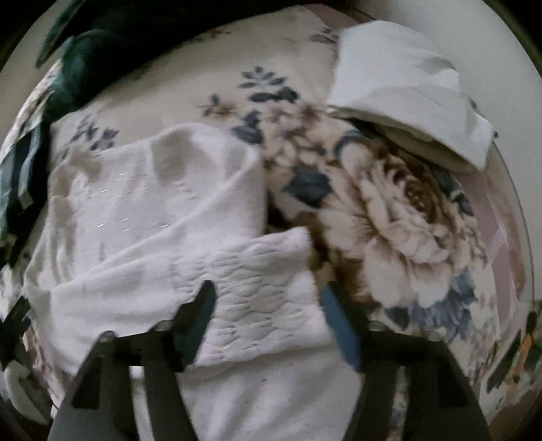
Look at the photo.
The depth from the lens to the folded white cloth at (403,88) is 6 in.
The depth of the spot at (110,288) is 6 in.
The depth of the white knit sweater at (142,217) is 7 in.
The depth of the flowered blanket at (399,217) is 8 in.
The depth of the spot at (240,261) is 6 in.
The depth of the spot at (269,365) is 6 in.
